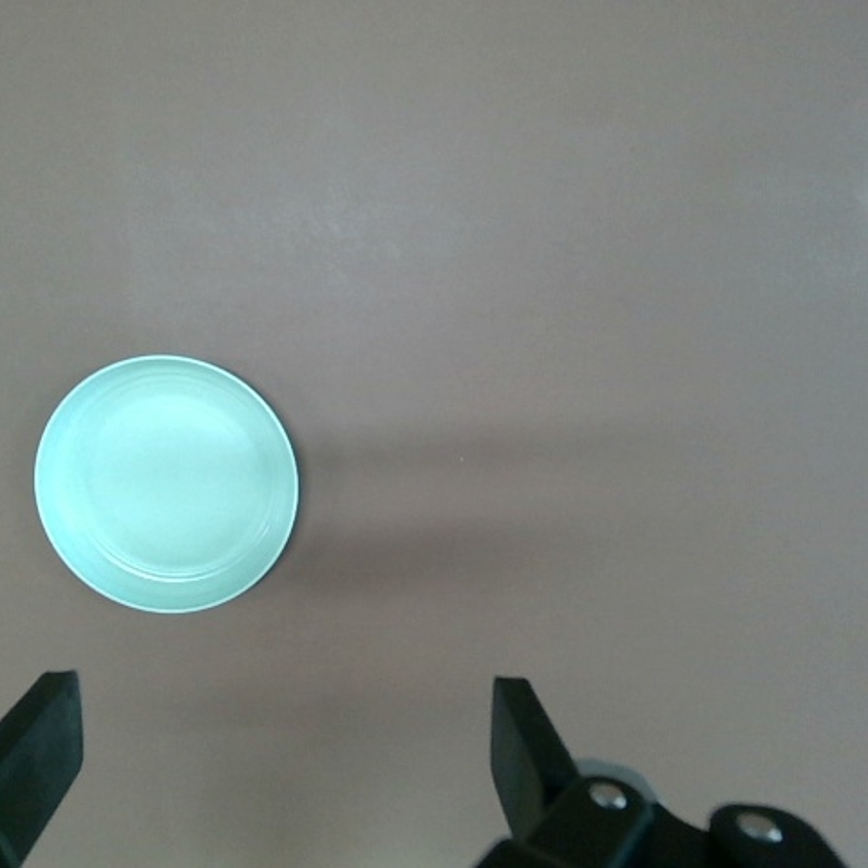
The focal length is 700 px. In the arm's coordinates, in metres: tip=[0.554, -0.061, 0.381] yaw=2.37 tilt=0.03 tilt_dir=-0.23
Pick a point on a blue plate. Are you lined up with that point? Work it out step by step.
Blue plate: pixel (167, 471)
Going straight down, the gripper lands at: (331, 450)
Offset right in the picture: about -0.127 m
Offset up in the picture: about -0.014 m
Picture right, in the arm's axes = (cos(yaw), sin(yaw)) = (cos(2.37), sin(2.37)) = (-0.717, 0.697)
Picture up, in the arm's axes = (-sin(yaw), cos(yaw)) = (-0.697, -0.717)
Move = offset right * picture right + offset up * picture up = -0.127 * (-0.717, 0.697) + (-0.014) * (-0.697, -0.717) = (0.101, -0.078) m
Goal = tip + move = (0.554, -0.061) + (0.101, -0.078) = (0.655, -0.139) m
Distance to move = sqrt(0.101^2 + (-0.078)^2) = 0.128 m
Lined up (within 0.02 m)? 0.128 >= 0.02, so no
